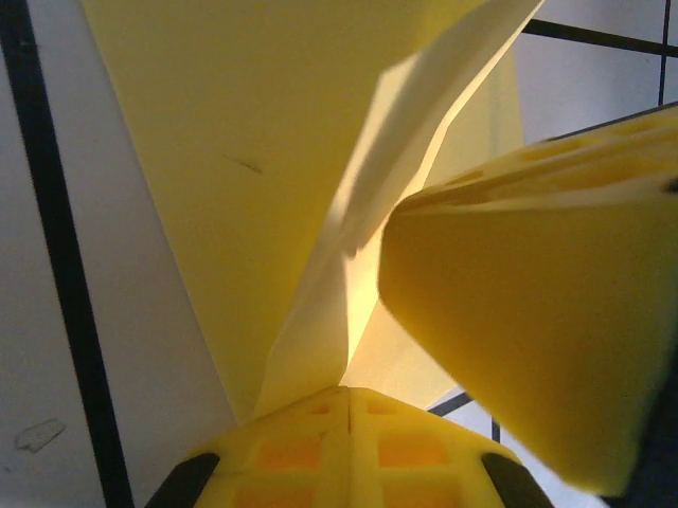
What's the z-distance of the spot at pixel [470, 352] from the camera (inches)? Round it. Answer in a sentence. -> The range from the camera to the spot at pixel [470, 352] is 2in.
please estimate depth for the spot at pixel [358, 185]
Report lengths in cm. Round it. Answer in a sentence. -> The spot at pixel [358, 185] is at a depth of 9cm.
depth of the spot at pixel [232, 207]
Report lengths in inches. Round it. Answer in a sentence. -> The camera sees the spot at pixel [232, 207] at a depth of 3in.
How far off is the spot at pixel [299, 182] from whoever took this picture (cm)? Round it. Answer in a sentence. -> From where the picture was taken, the spot at pixel [299, 182] is about 8cm away.
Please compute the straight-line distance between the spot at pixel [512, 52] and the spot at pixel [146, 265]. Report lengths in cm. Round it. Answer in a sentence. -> Taking depth into account, the spot at pixel [512, 52] and the spot at pixel [146, 265] are 10cm apart.
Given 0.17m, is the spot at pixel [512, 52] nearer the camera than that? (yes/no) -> yes
